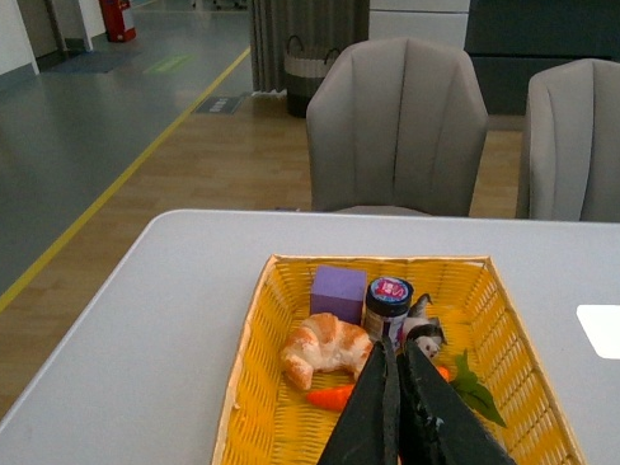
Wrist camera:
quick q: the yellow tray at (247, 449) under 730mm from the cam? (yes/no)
yes
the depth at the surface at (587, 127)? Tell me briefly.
The camera sees the surface at (587, 127) at a depth of 1155mm.
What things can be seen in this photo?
A yellow tray holding a croissant, a purple block, a dark-lidded jar, a carrot with green leaves and a small plush-looking item sits on a white table, with grey chairs, a woven basket and cabinets behind.
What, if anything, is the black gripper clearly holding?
The gripper isn't clearly holding anything; it is over the yellow tray.
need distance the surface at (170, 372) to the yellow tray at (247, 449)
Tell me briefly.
The real-world distance between the surface at (170, 372) and the yellow tray at (247, 449) is approximately 177mm.
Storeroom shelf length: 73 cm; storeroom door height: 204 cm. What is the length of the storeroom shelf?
73 cm
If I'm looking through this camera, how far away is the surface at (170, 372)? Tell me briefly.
The camera sees the surface at (170, 372) at a depth of 560mm.
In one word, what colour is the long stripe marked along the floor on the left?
Yellow
